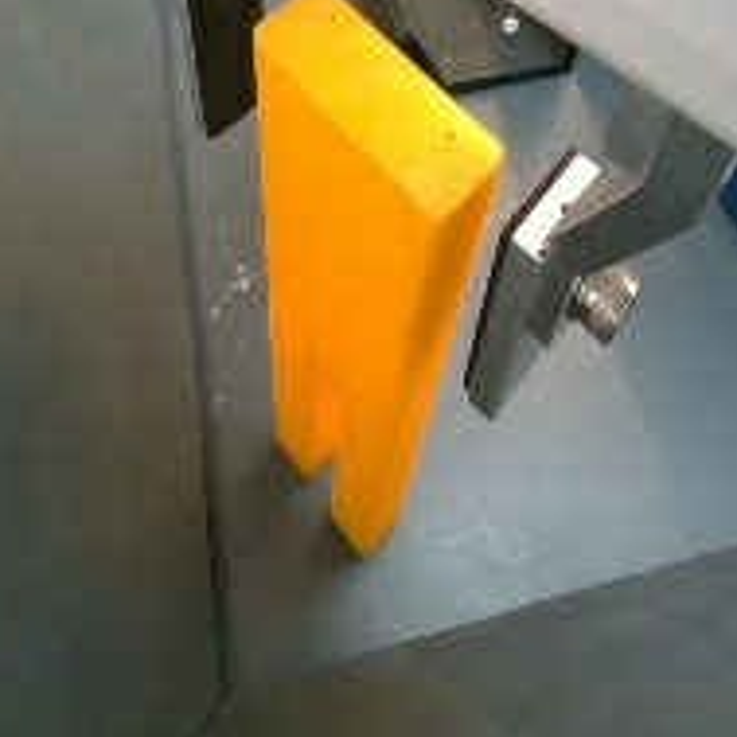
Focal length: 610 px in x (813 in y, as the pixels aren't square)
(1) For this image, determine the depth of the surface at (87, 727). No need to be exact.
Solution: Roughly 7 in
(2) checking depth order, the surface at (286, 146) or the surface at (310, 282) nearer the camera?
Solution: The surface at (286, 146)
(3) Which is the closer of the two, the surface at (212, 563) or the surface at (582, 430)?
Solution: The surface at (212, 563)
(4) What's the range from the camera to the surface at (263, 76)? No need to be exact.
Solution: Roughly 5 in
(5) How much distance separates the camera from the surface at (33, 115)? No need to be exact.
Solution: Roughly 9 in
